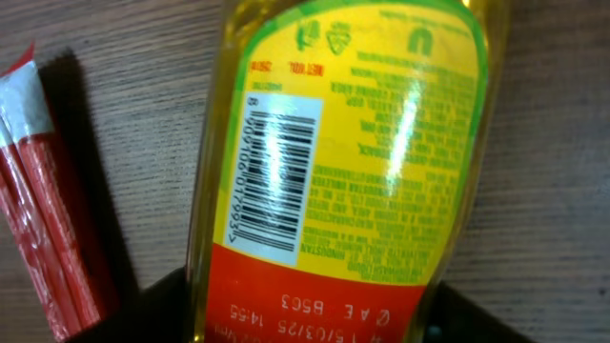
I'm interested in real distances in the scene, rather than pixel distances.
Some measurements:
**Let me check the distance from point <82, 269> to point <354, 153>.**
4 inches.

**Distance of point <477, 103> from camera < 1.1 inches?**
No.

**Estimate depth: point <213, 217>.**
3 inches.

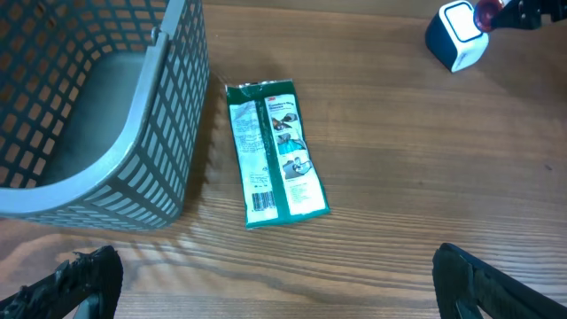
**Let me check the distance from point <37, 76> to point <517, 196>.**
33 inches.

**Distance of point <517, 196> from camera < 10 inches?**
No.

**Estimate depth: point <37, 76>.**
18 inches.

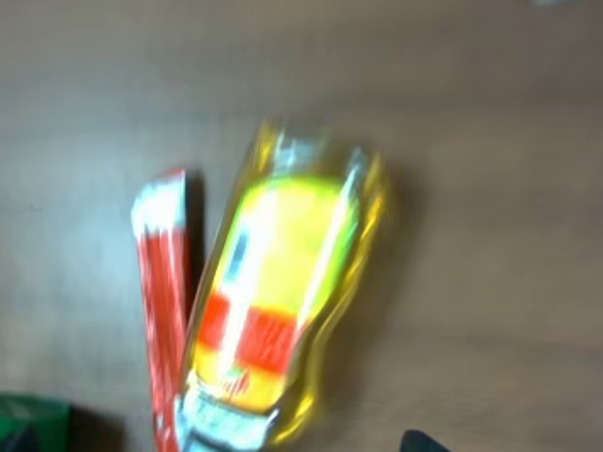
**Let me check the distance from point <597, 408> to point <45, 158>.**
12 inches.

**Distance of point <33, 406> from camera < 20 inches?**
Yes.

**Estimate depth: point <597, 408>.**
9 inches.

